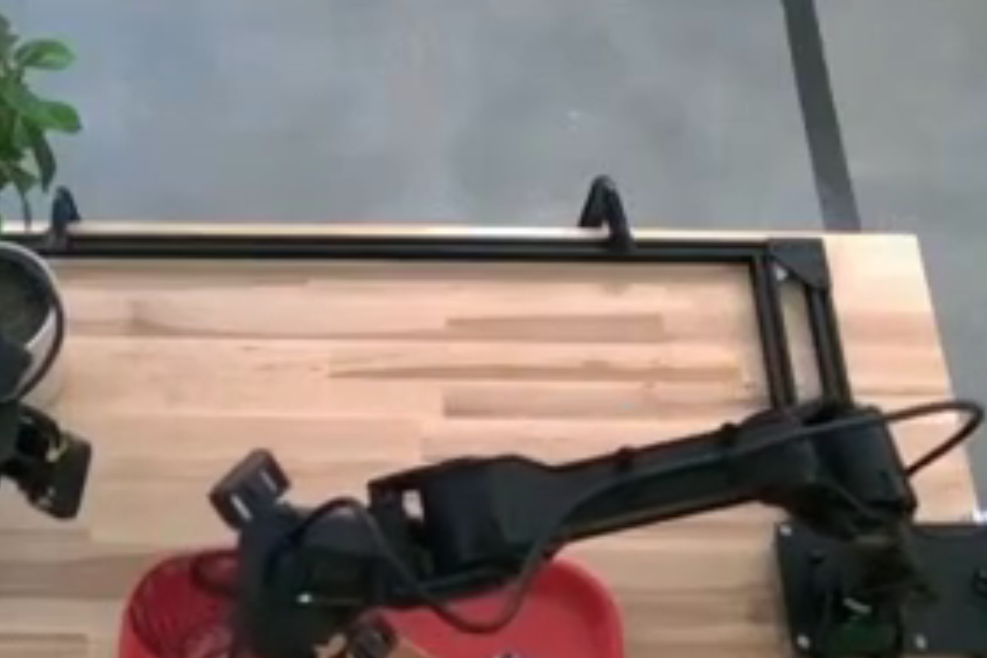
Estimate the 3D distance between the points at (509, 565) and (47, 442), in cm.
33.1
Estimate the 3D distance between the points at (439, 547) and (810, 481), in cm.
21.7
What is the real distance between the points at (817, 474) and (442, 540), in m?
0.220
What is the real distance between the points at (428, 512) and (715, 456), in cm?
17.1
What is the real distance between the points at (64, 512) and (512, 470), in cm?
31.5
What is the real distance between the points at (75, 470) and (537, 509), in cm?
32.0
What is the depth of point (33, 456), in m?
0.778
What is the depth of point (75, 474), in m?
0.771
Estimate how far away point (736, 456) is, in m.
0.653
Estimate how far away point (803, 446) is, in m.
0.651
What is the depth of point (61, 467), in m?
0.765
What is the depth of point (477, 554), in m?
0.644
